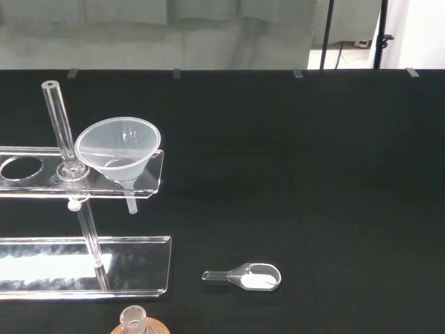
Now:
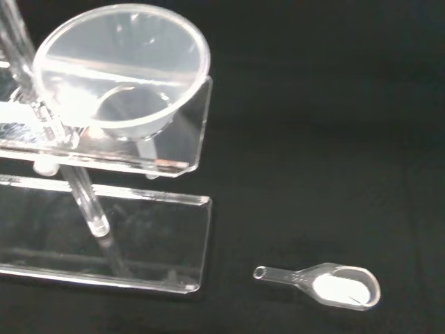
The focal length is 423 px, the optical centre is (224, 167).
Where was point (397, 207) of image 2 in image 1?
[293, 231]
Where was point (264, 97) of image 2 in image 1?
[203, 173]
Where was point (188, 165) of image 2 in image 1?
[153, 190]
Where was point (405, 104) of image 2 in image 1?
[296, 170]
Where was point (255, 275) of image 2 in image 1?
[202, 277]
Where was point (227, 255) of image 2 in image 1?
[184, 270]
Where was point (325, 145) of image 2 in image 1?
[245, 199]
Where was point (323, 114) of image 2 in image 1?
[243, 180]
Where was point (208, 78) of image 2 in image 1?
[161, 150]
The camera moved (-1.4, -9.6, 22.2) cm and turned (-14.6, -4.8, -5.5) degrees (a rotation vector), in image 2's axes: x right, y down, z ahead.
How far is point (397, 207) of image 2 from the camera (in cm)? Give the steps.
Same point in image 1: (293, 231)
Lens distortion: small
Without the rotation = (293, 231) rotated by (14.6, 4.8, 5.5) degrees = (328, 131)
Parallax in y = 131 - 207 = -76 px
Pixels from centre = 131 - 167 = -36 px
Depth = (focal length * move down - pixels from centre * move ahead) / parallax = (423 * (-9.6) - (-36) * 22.2) / (-76) = (-4060.8 - (-799.2)) / (-76) = -3261.6 / (-76) = 42.9 cm
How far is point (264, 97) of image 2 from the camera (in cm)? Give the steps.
Same point in image 1: (203, 173)
Lens distortion: small
Without the rotation = (203, 173) rotated by (14.6, 4.8, 5.5) degrees = (243, 63)
Parallax in y = 63 - 97 = -34 px
Pixels from centre = 63 - 167 = -104 px
Depth = (focal length * move down - pixels from centre * move ahead) / parallax = (423 * (-9.6) - (-104) * 22.2) / (-34) = (-4060.8 - (-2308.8)) / (-34) = -1752 / (-34) = 51.5 cm
